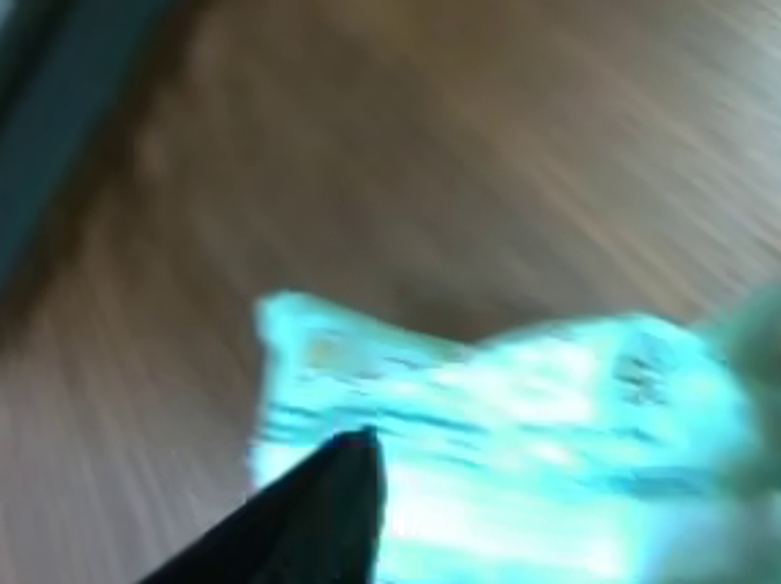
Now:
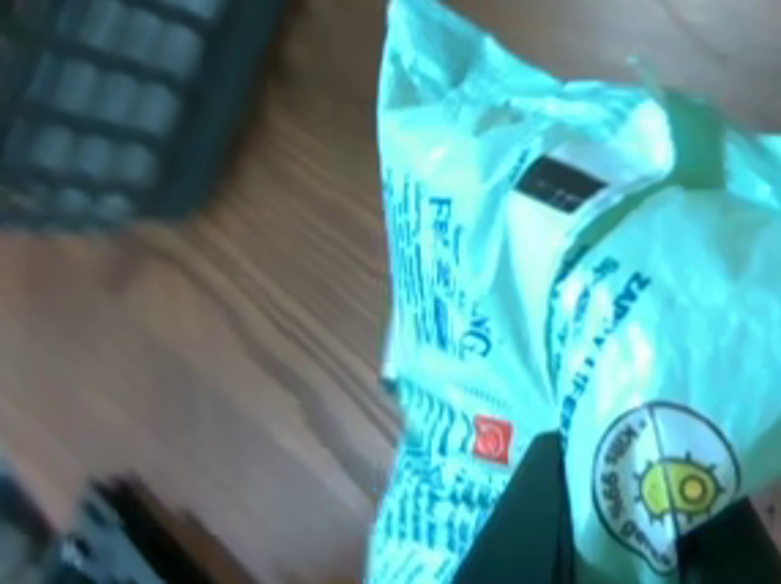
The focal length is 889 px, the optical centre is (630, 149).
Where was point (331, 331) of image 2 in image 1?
out of view
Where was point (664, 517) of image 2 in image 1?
moved
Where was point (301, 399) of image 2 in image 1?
out of view
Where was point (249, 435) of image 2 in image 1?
out of view
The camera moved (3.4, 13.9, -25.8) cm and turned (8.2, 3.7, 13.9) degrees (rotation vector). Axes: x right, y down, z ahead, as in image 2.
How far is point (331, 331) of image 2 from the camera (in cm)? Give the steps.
In image 1: out of view, so can't triangulate
Depth by eye ≈ 45.7 cm
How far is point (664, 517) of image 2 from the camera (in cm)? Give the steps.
In image 1: it moved, so can't triangulate
Depth by eye ≈ 6.7 cm
